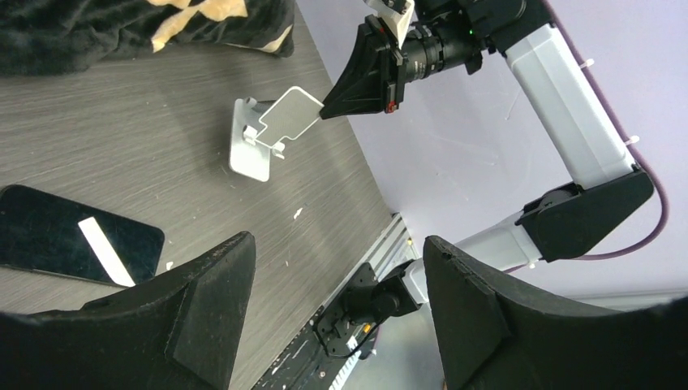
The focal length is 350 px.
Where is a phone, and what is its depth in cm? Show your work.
Position in the image: (65, 239)
Endpoints: (71, 276), (84, 204)
Size in pixels = √((84 − 71)² + (276 − 204)²) = 73 px
Actual size ≈ 7.0 cm
Distance from the camera = focal length × actual size ÷ size in pixels = 350 × 7.0 ÷ 73 = 33.6 cm
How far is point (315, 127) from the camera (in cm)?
69.8
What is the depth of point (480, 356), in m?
0.086
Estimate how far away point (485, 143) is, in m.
0.723
